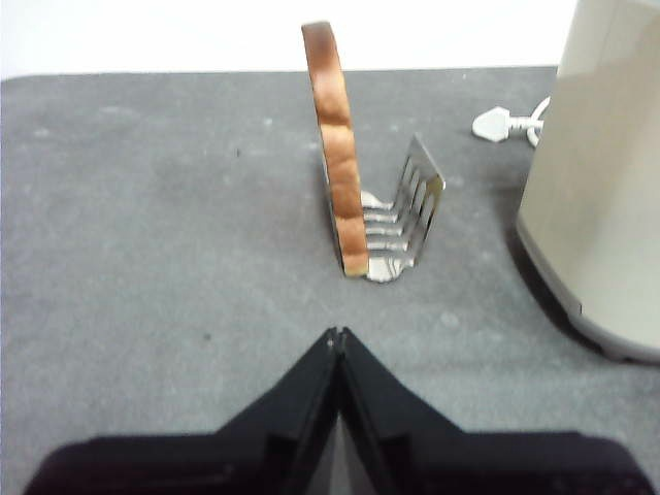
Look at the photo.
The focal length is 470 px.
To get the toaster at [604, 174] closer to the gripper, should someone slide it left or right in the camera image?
left
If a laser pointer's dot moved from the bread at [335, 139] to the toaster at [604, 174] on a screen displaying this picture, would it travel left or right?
right
